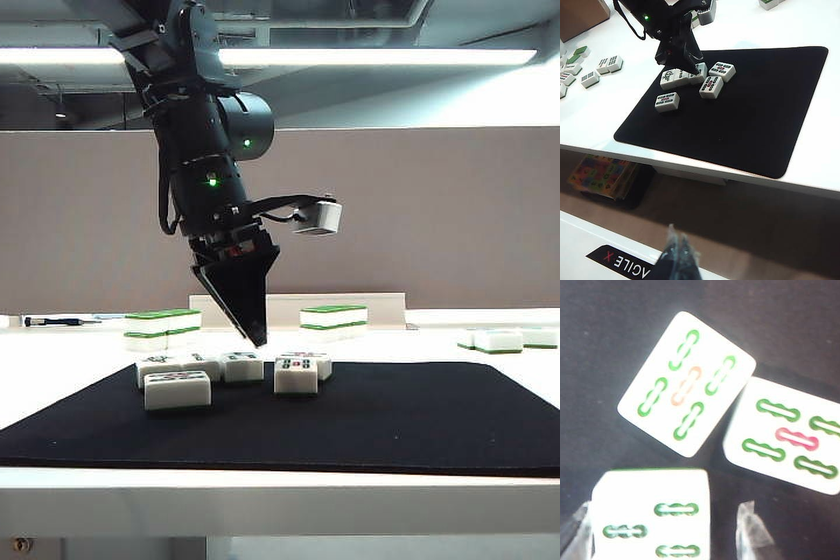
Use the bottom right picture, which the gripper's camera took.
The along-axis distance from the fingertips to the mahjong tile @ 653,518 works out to 18 mm.
